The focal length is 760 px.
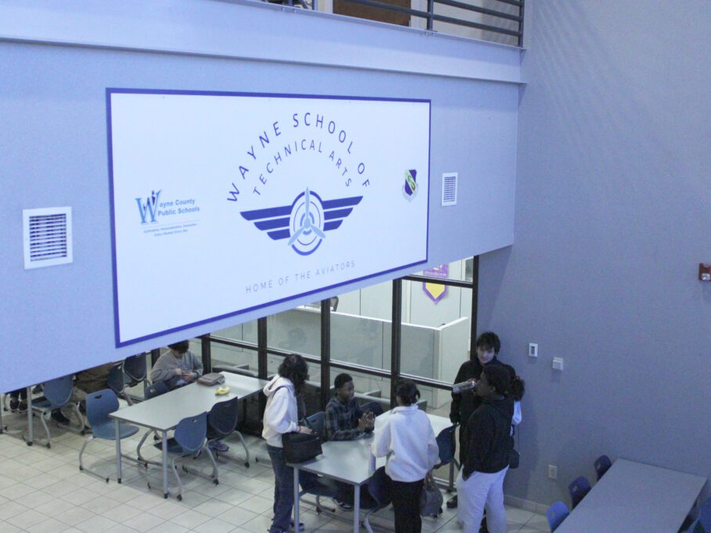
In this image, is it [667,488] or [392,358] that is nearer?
[667,488]

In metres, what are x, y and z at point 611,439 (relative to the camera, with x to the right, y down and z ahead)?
(2.08, 1.41, 6.20)

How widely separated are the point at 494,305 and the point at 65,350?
4362mm

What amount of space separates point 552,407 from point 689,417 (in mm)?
1088

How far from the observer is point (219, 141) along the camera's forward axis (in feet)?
11.8

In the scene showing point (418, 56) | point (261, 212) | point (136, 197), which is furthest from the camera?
point (418, 56)

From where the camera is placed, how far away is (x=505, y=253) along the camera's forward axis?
6.55m

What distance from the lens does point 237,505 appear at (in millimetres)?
6813

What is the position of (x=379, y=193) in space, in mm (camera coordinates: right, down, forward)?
(151, -453, 4733)

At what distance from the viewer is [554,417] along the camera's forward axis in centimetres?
645

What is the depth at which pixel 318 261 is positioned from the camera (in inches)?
169

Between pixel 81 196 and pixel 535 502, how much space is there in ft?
16.7

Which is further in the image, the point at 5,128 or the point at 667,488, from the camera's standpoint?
the point at 667,488

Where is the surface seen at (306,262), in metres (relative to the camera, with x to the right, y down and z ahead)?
(-0.27, -0.02, 4.22)

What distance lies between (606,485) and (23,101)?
15.7 ft

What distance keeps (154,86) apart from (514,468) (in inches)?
184

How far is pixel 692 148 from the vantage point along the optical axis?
560 cm

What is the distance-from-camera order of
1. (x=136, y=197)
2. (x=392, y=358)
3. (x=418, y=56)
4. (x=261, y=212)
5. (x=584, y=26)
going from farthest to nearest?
(x=392, y=358), (x=584, y=26), (x=418, y=56), (x=261, y=212), (x=136, y=197)

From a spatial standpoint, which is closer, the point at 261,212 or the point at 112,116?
the point at 112,116

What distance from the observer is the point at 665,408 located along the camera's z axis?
19.4ft

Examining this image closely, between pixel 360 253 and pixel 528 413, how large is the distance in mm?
2793

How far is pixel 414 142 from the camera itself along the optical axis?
501 cm

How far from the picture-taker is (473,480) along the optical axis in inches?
223
